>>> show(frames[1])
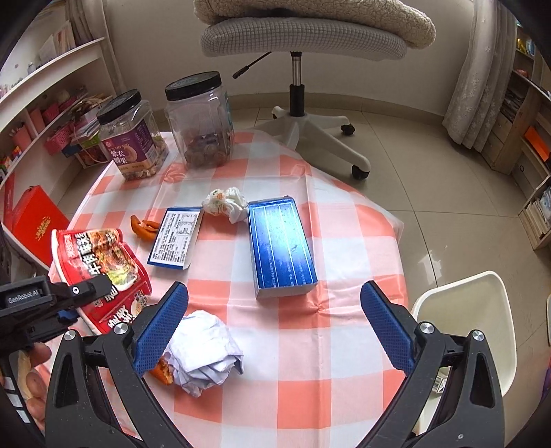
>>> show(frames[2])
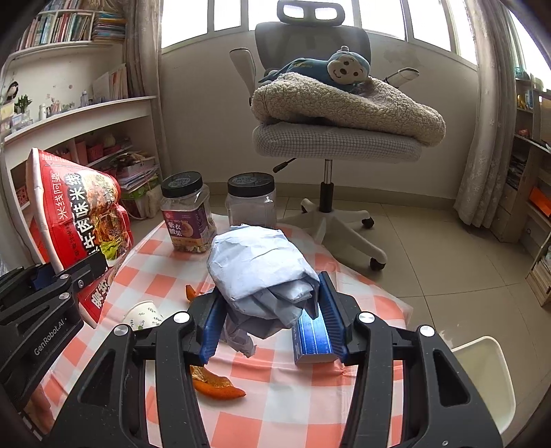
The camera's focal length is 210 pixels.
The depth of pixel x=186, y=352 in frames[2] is 6.1 cm.
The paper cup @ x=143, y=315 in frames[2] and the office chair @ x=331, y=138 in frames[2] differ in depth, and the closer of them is the paper cup.
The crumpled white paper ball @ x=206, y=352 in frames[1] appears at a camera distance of 13.4 cm.
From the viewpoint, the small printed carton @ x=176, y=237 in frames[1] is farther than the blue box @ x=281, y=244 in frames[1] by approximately 3.8 cm.
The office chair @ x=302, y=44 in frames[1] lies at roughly 28.1 cm from the camera.
